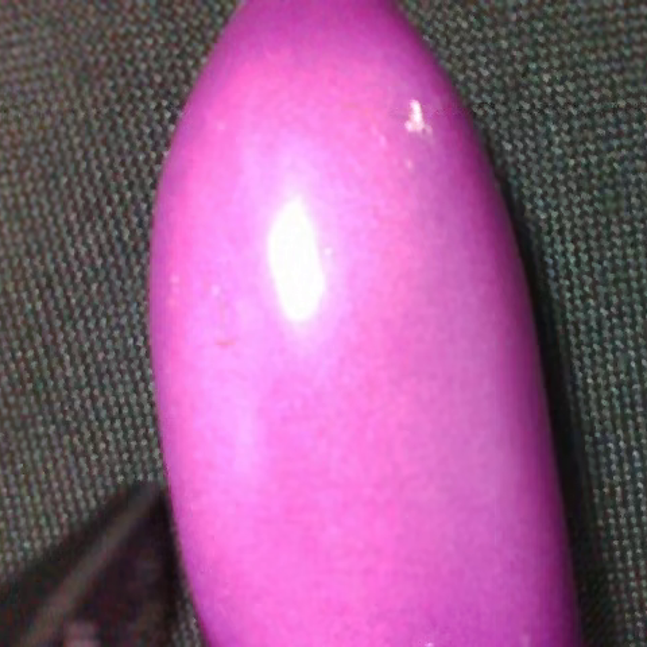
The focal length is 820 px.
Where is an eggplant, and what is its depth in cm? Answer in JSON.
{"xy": [355, 378], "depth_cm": 8.5}
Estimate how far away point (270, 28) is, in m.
0.093
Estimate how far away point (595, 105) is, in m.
0.122
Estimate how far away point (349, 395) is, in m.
0.085
